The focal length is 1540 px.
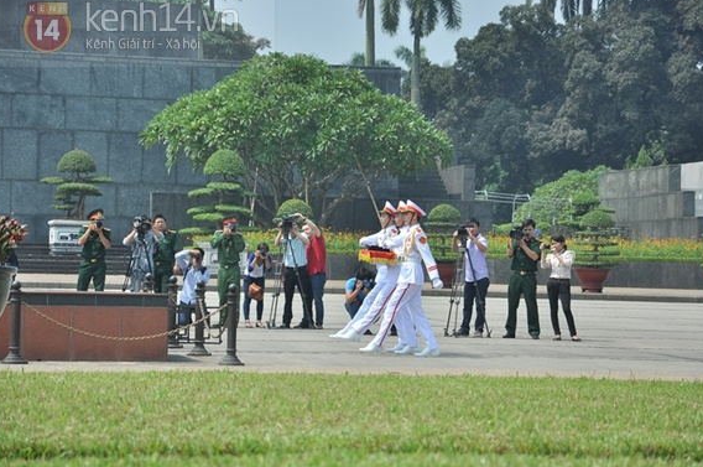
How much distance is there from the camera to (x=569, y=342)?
2210 centimetres

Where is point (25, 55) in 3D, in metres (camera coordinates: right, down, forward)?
(-11.19, -6.12, 53.02)

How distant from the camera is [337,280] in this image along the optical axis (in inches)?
1677

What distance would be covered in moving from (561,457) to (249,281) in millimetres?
15473

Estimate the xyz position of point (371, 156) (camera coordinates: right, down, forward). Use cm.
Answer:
(64, -241, 4854)

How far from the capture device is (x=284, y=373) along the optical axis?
48.4ft

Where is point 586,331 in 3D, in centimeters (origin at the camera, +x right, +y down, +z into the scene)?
(382, 159, 2512)

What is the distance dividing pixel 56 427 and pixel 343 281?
31.5 m

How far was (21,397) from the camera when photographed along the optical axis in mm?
12106

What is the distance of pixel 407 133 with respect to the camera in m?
48.3

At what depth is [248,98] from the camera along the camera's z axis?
4752 cm

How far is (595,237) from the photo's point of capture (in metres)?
43.7

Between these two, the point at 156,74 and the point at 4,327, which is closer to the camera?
the point at 4,327

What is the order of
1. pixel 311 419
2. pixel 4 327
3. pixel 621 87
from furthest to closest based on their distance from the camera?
pixel 621 87 > pixel 4 327 > pixel 311 419

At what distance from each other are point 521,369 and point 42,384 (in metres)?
5.90

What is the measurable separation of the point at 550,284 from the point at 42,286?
56.4 ft

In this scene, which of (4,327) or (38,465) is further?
(4,327)

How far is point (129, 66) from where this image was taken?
175ft

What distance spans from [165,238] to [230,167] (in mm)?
24519

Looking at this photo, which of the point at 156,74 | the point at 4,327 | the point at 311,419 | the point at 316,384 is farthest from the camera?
the point at 156,74

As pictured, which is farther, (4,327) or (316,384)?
(4,327)

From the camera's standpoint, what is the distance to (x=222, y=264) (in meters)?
21.8

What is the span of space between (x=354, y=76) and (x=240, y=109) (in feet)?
15.6
